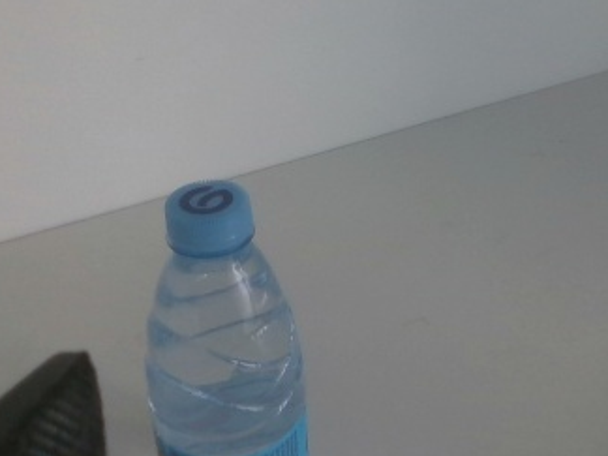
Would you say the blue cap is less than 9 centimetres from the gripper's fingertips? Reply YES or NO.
NO.

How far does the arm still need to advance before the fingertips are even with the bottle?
17.9 centimetres.

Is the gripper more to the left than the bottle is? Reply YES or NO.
NO.

